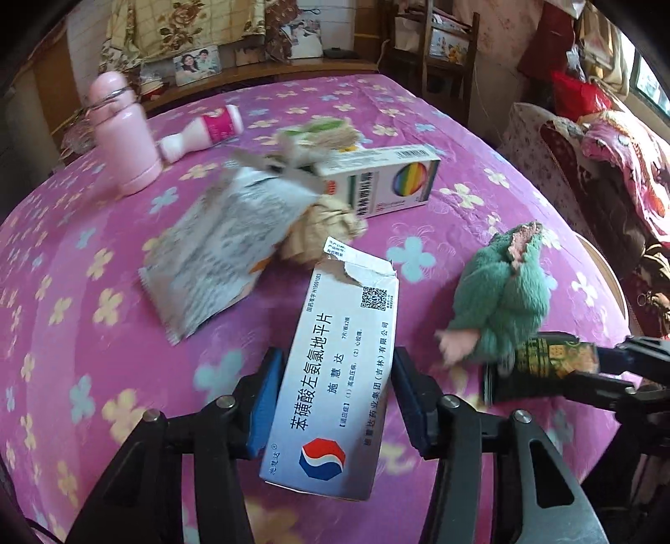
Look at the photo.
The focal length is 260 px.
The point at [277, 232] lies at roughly 145 millimeters from the camera.
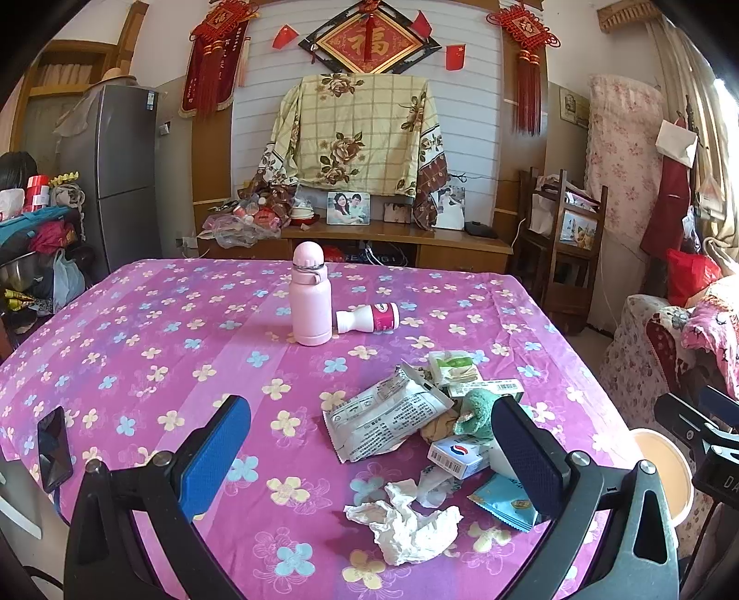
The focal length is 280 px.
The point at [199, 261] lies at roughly 866 millimeters from the camera.
